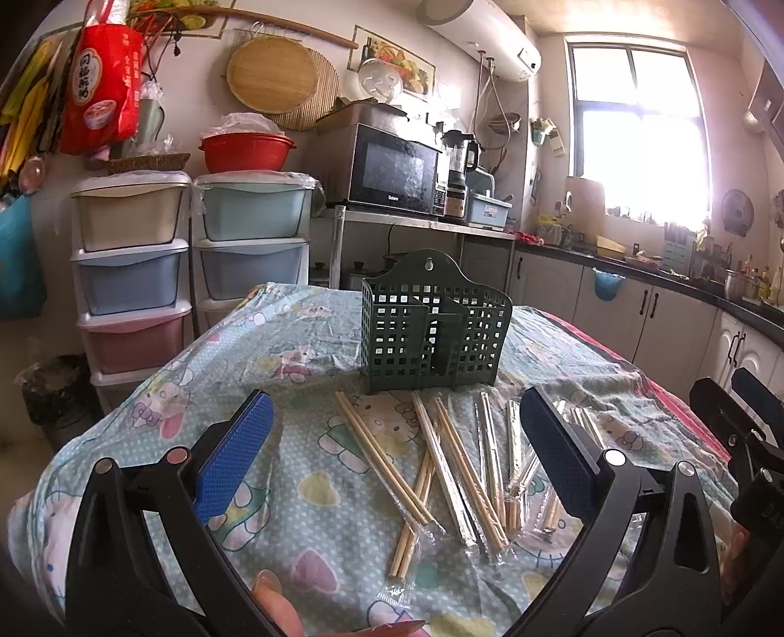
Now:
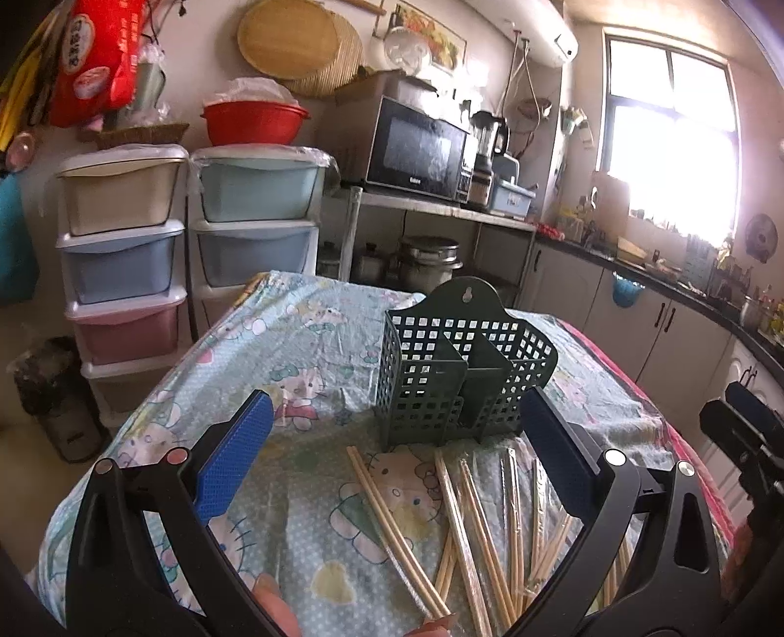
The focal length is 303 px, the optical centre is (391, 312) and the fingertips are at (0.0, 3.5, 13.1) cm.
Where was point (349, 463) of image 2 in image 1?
[337, 403]
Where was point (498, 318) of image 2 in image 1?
[460, 284]
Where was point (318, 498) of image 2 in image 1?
[309, 426]
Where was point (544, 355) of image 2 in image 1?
[501, 308]
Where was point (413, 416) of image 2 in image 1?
[389, 361]
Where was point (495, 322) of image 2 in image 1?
[458, 288]
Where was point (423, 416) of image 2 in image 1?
[397, 361]
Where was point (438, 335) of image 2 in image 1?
[408, 299]
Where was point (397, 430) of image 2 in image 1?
[376, 375]
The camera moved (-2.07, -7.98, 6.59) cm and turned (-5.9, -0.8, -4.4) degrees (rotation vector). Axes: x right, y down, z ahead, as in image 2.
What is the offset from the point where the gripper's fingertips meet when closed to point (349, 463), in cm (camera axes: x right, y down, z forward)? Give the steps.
Match in image 1: (337, 403)
Lens distortion: too large to triangulate
Estimated depth ≈ 25.5 cm
Right of the camera ≈ -3.9 cm
Down from the camera ≈ 14.0 cm
Offset = (right, down, depth) − fingertips = (-3.9, 14.0, 25.5) − (0.0, 3.5, 13.1) = (-3.9, 10.5, 12.4) cm
Is that point where the fingertips would close? no
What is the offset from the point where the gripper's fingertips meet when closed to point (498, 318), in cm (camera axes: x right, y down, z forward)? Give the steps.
Match in image 1: (460, 284)
Lens distortion: small
Without the rotation = (460, 284) rotated by (5.9, 0.8, 4.4) degrees = (469, 258)
Parallax in y = 258 − 318 = -60 px
Pixels from centre = 258 − 312 = -54 px
Depth = (focal length × move down − pixels from centre × move ahead) / parallax = (303 × (-7.98) − (-54) × 6.59) / (-60) = (-2417.94 − (-355.86)) / (-60) = -2062.08 / (-60) = 34.4 cm
Right of the camera ≈ 12.6 cm
Down from the camera ≈ 0.7 cm
Offset = (right, down, depth) − fingertips = (12.6, 0.7, 34.4) − (0.0, 3.5, 13.1) = (12.6, -2.8, 21.3) cm
Is that point where the fingertips would close? no
